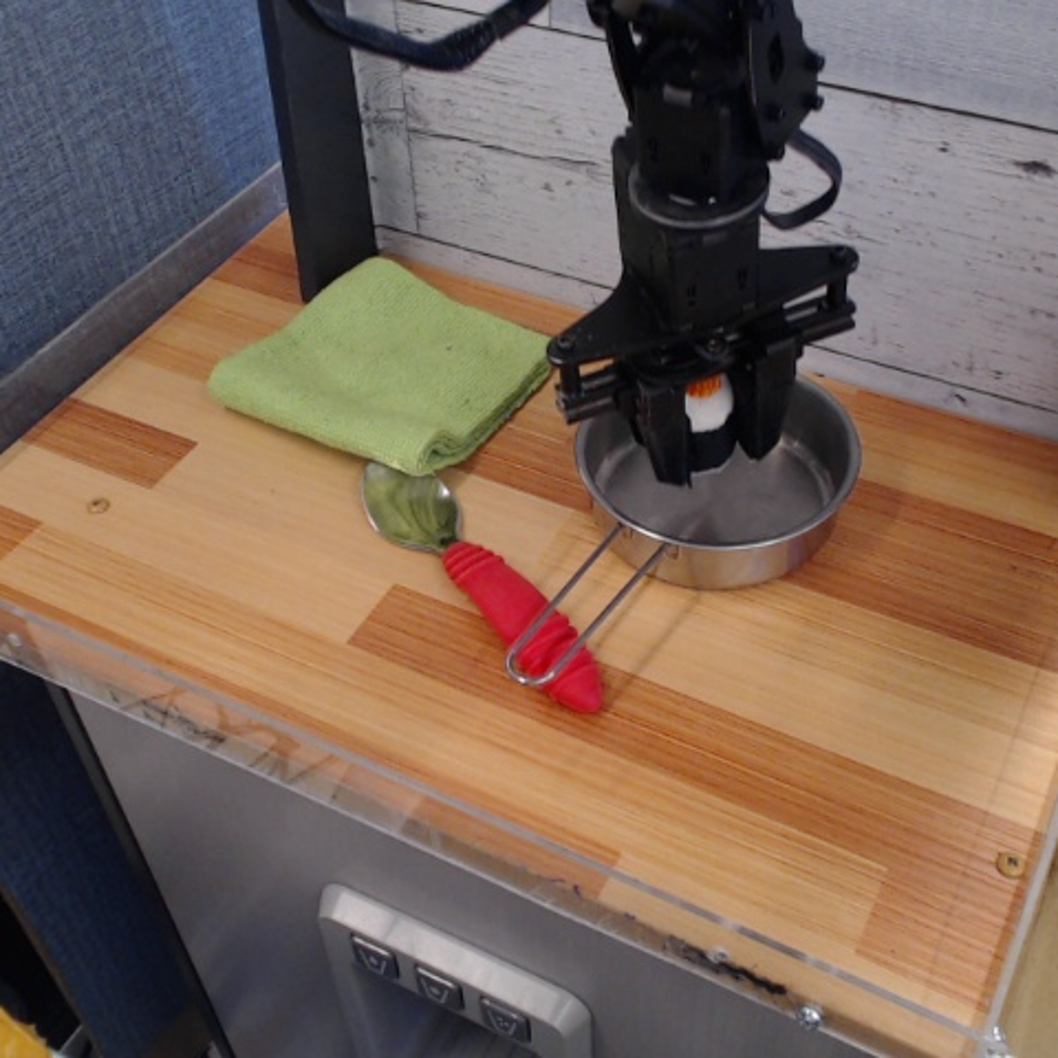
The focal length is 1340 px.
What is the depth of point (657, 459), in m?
0.44
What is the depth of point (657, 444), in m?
0.43
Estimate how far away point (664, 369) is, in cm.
42.2
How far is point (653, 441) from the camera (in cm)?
43.1
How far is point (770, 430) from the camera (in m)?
0.45
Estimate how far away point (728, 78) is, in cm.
35.0
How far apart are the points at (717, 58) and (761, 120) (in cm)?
2.4
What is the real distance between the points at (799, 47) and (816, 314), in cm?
10.0
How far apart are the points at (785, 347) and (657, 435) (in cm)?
4.9
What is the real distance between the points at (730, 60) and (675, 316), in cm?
7.6
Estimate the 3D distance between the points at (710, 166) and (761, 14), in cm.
4.7
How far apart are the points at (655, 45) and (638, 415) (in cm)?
11.2
